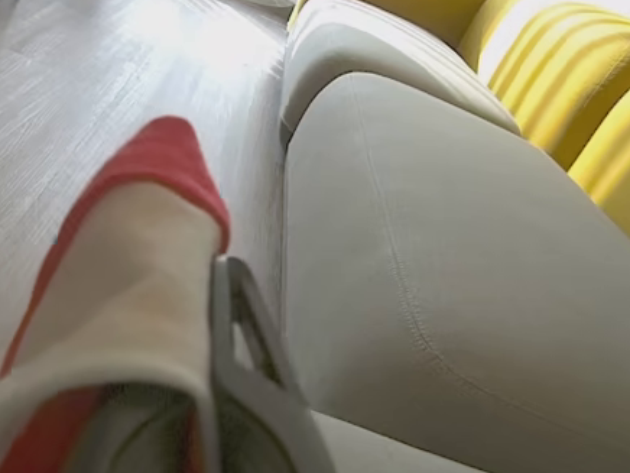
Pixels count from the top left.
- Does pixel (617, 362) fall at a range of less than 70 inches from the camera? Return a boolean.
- True
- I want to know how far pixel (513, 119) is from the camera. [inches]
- 75.4 inches
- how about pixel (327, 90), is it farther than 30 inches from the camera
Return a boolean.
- True
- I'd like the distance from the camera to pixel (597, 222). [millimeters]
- 1290 millimeters
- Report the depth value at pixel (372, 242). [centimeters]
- 91.6 centimeters
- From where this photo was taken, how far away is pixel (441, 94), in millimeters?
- 1807 millimeters
